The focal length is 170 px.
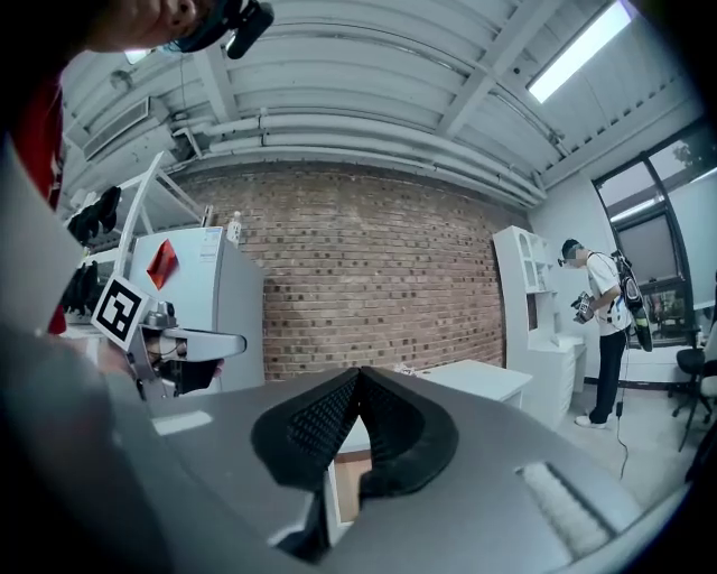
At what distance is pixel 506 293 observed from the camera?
130.4cm

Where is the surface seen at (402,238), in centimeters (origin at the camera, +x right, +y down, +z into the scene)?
(34.1, -37.6, 131.2)

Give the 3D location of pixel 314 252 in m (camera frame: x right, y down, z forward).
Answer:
(-0.326, -0.226, 1.159)

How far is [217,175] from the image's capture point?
1122 millimetres

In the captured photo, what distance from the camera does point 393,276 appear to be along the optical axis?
4.070 ft

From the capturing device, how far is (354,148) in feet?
3.851

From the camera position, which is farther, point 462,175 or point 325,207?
point 462,175

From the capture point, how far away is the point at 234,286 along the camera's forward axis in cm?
61.6

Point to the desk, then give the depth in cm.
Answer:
(476,382), 78.4 cm

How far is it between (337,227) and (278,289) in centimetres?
62.3

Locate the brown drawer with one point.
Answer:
[350,488]

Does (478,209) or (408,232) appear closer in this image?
(408,232)

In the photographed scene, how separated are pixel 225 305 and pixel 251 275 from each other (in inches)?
11.60

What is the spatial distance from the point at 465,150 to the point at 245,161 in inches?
78.21

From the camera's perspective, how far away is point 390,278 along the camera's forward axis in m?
1.233

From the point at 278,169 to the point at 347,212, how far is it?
29.91 inches

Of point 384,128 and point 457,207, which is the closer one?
point 384,128

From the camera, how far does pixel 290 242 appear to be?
1.140 metres

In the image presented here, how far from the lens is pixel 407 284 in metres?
1.250
